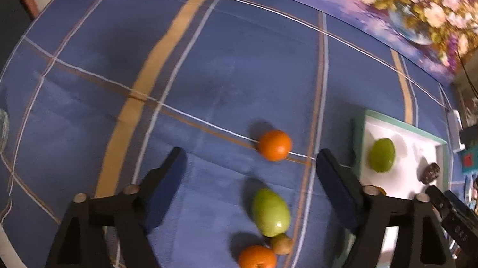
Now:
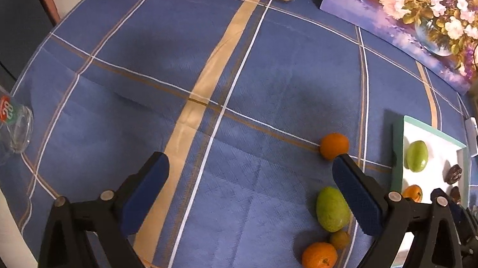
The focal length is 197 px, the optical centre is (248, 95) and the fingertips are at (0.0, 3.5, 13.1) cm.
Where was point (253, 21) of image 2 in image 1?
[201, 12]
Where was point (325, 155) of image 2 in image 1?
[266, 153]
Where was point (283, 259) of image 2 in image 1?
[220, 259]
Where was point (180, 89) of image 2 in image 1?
[123, 87]
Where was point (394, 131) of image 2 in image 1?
[356, 127]
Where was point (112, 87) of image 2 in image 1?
[68, 87]
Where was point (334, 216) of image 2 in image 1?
[267, 221]
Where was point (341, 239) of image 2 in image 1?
[280, 243]
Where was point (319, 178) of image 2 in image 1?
[258, 178]
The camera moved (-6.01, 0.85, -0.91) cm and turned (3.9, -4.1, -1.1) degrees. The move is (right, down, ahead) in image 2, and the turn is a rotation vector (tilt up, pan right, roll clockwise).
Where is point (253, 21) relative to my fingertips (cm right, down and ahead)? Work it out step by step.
Same point in image 1: (201, 12)
Lens distortion: too large to triangulate
Estimated depth ≈ 31.5 cm
Right of the camera ≈ 0.7 cm
Down from the camera ≈ -12.5 cm
From the fingertips = (right, down, depth) - fingertips = (0.7, -12.5, 31.5) - (0.0, 3.5, 13.1) = (0.7, -16.0, 18.4) cm
Between the fingers? no
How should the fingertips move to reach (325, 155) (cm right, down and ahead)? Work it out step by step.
Same point in image 1: (266, 153)
Lens distortion: too large to triangulate
Estimated depth ≈ 20.8 cm
Right of the camera ≈ 8.8 cm
Down from the camera ≈ 6.9 cm
From the fingertips = (right, down, depth) - fingertips = (8.8, 6.9, 20.8) - (0.0, 3.5, 13.1) = (8.8, 3.4, 7.7) cm
Between the fingers? no
